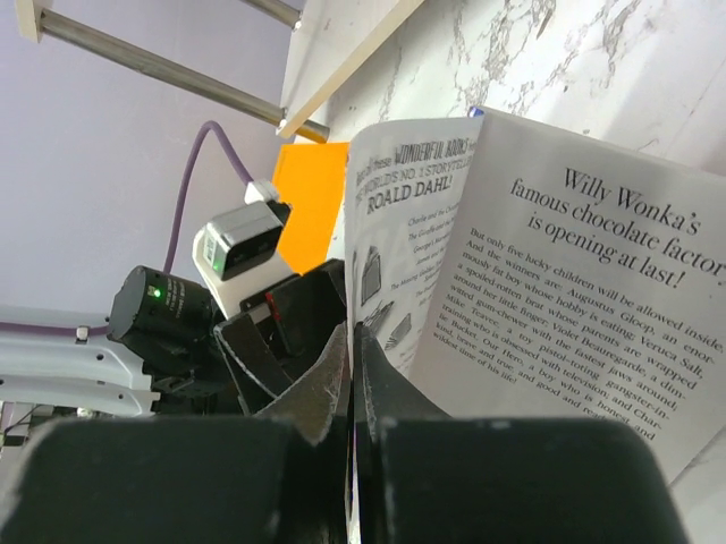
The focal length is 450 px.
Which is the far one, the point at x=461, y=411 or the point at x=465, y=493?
point at x=461, y=411
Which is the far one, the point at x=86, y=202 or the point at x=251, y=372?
point at x=86, y=202
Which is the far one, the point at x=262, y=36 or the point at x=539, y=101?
point at x=262, y=36
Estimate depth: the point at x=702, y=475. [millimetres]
184
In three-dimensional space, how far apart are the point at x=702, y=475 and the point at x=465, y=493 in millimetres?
215
